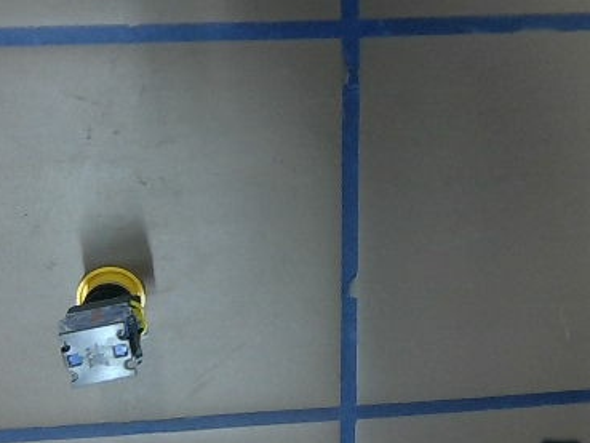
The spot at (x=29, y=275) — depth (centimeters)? 42 centimetres
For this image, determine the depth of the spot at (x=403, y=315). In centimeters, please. 47 centimetres
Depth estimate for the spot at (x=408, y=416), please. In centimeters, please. 49 centimetres
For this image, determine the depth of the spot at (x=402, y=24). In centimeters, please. 41 centimetres
